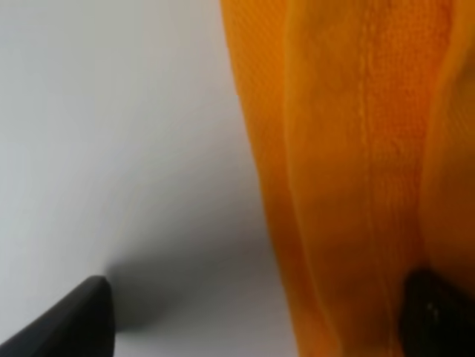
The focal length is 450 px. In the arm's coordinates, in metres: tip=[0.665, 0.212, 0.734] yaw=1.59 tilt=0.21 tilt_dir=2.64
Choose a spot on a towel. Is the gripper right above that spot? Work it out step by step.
Towel: at (356, 170)
Where the gripper would land: (253, 288)
Offset right in the image: about 0.025 m
Offset up in the image: about 0.034 m
Image right, in the arm's axes = (cos(yaw), sin(yaw)) = (cos(1.59), sin(1.59)) = (-0.019, 1.000)
Image up, in the arm's axes = (-sin(yaw), cos(yaw)) = (-1.000, -0.019)
Move = offset right * image right + offset up * image up = 0.025 * (-0.019, 1.000) + 0.034 * (-1.000, -0.019) = (-0.034, 0.024) m
New position = tip + move = (0.665, 0.212) + (-0.034, 0.024) = (0.631, 0.236) m
Distance to move = sqrt((-0.034)^2 + 0.024^2) = 0.042 m
Lined up (within 0.02 m)? 0.042 >= 0.02, so no
